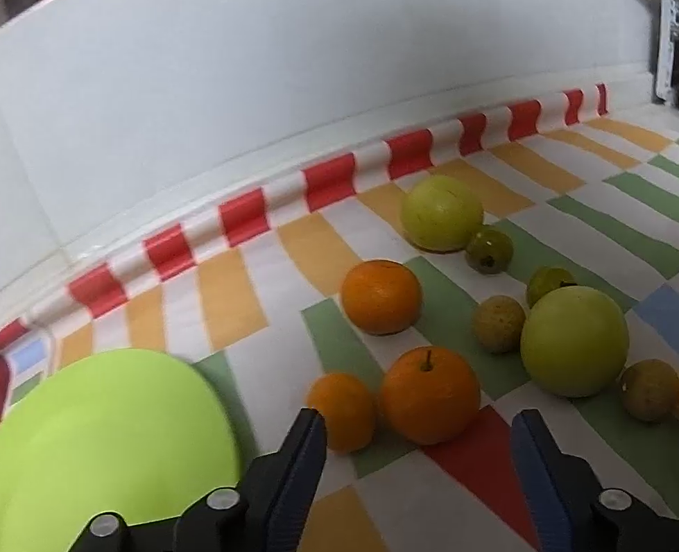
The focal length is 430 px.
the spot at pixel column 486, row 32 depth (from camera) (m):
0.345
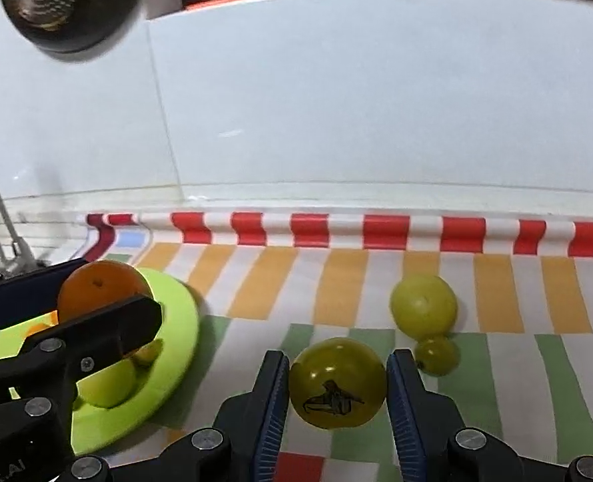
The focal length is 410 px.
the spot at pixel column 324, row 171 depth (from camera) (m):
0.400
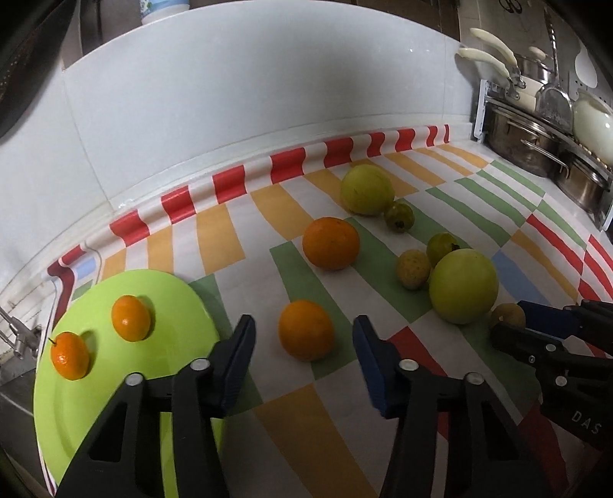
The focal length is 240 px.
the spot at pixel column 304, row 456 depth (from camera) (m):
0.090
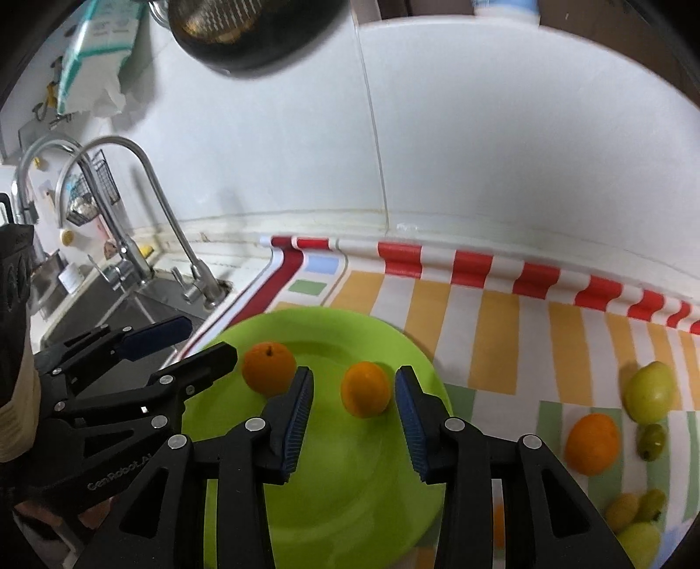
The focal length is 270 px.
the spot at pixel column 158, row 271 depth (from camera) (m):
0.440
